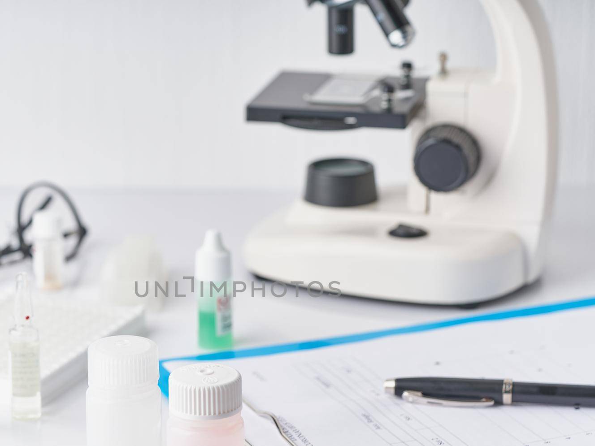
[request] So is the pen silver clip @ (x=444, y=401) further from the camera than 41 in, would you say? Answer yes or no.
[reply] No.
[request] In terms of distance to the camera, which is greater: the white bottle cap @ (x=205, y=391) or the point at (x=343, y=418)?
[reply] point at (x=343, y=418)
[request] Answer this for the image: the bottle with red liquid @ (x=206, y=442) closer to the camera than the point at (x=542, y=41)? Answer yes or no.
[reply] Yes.
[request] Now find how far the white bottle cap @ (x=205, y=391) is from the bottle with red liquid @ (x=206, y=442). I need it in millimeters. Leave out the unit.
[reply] 23
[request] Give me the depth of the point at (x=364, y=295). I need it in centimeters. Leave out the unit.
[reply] 84.3
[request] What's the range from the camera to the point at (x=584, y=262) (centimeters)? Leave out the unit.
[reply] 91.9
